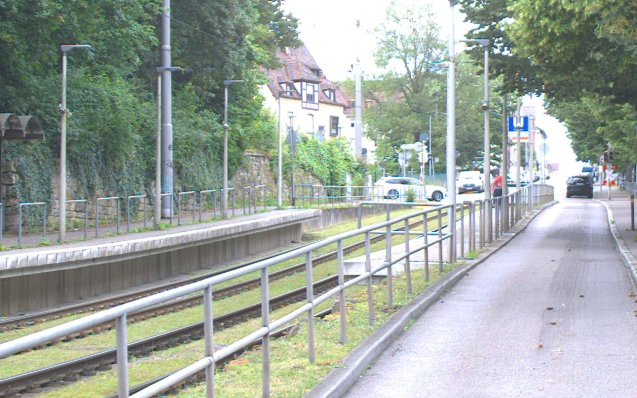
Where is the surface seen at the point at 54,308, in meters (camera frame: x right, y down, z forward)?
(-5.04, 2.07, 36.27)

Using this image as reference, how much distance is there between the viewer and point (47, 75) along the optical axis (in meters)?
47.6

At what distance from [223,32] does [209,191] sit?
576cm

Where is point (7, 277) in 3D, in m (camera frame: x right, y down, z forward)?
(-5.12, 1.28, 31.30)

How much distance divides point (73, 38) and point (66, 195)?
3902mm

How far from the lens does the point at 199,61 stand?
61.8 m

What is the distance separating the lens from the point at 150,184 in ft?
184

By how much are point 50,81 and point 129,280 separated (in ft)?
34.5

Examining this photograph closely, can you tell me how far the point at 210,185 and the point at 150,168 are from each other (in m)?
7.84

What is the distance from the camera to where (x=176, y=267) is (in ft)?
152

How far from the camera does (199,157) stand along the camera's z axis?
60608 millimetres

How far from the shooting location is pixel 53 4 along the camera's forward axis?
139 feet

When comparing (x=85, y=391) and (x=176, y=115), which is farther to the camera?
(x=176, y=115)

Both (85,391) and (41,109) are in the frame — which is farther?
(41,109)

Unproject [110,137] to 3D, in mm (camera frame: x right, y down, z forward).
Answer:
(-5316, -1579, 48668)

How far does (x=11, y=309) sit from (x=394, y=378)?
19483 millimetres

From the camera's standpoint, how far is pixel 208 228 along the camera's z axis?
54.6 meters

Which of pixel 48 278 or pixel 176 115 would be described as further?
pixel 176 115

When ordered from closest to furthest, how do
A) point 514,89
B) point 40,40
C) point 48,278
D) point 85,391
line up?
point 85,391 → point 48,278 → point 40,40 → point 514,89

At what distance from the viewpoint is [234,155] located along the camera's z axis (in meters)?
67.7

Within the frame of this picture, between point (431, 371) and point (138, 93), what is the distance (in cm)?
4109

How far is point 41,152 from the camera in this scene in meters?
46.2

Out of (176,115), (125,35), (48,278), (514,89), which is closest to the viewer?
(48,278)
